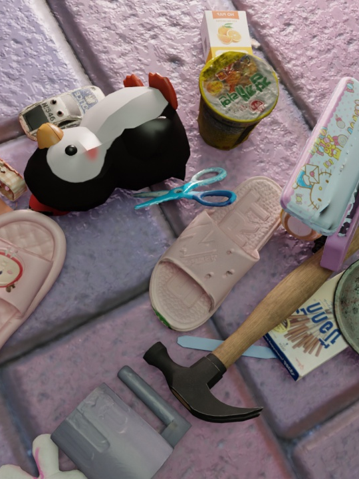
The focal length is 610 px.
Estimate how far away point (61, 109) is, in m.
0.747
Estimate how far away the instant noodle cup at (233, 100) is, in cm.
77.9
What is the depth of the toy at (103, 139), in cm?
71.1
